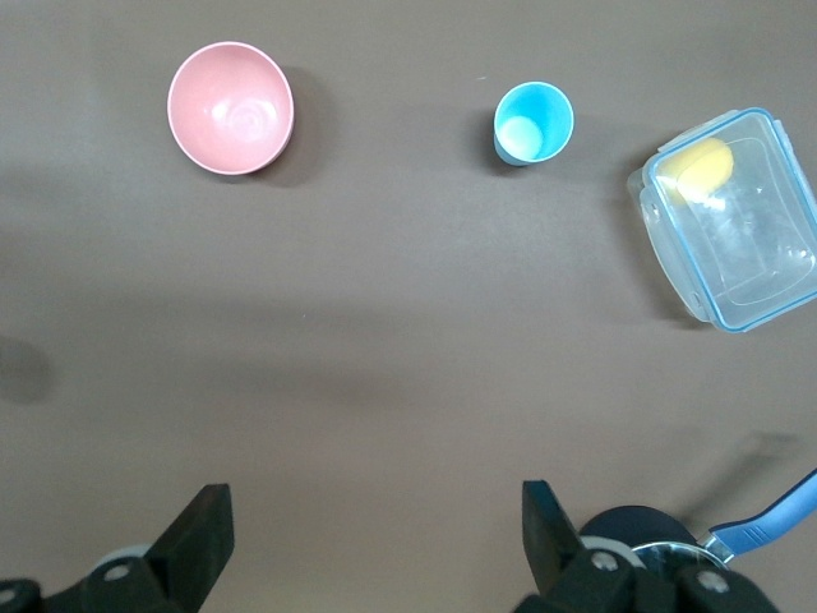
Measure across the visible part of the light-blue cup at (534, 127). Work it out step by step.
True size ≈ 8.7 cm
Endpoints: (534, 82), (534, 162)
Size in pixels = 162 − 82 = 80 px
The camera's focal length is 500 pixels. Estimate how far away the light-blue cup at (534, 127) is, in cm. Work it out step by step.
Depth = focal length × true size ÷ size in pixels = 500 × 8.7 ÷ 80 = 54.4 cm
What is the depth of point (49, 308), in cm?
60.3
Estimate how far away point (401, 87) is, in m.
0.557
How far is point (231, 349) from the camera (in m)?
0.600
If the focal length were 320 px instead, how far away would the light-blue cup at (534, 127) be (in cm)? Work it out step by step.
Depth = focal length × true size ÷ size in pixels = 320 × 8.7 ÷ 80 = 34.8 cm
